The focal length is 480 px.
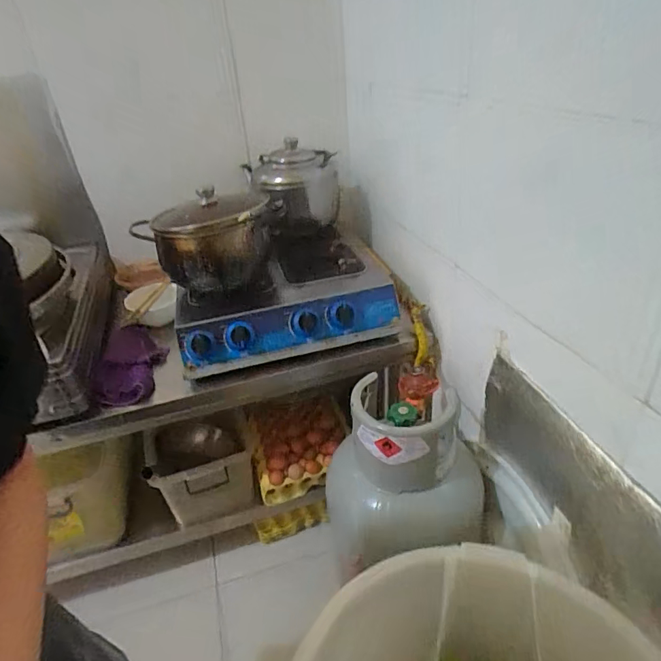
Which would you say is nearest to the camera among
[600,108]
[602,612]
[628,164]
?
[602,612]

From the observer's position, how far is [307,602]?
4.013ft

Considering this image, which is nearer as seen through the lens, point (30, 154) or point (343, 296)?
point (343, 296)

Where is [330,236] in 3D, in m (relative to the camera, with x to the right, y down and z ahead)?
(-0.001, -0.249, 1.269)

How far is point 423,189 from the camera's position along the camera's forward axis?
131.3 cm

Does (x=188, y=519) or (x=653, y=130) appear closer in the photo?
(x=653, y=130)

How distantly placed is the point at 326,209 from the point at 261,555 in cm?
95.5

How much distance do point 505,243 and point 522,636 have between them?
98.0 centimetres

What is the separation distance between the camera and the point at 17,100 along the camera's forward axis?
3.637 ft

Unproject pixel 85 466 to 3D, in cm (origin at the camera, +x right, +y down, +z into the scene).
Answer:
(-54.4, 30.1, 105.9)

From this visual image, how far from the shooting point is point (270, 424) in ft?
4.778

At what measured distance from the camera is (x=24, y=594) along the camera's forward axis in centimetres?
29.2

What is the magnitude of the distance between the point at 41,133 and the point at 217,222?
579 millimetres

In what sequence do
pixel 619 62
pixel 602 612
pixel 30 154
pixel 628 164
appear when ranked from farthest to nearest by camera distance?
pixel 30 154 → pixel 628 164 → pixel 619 62 → pixel 602 612

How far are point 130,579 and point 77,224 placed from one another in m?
0.936

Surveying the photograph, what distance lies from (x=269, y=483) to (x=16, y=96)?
43.26 inches

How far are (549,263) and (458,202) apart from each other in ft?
1.070

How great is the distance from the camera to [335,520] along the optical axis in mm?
1087

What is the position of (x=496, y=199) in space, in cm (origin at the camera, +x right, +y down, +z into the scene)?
(43.8, -34.7, 126.3)

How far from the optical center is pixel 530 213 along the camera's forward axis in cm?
129.3

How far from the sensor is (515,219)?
4.254 feet

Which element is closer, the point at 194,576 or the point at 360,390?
the point at 360,390

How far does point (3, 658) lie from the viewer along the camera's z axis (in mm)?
261
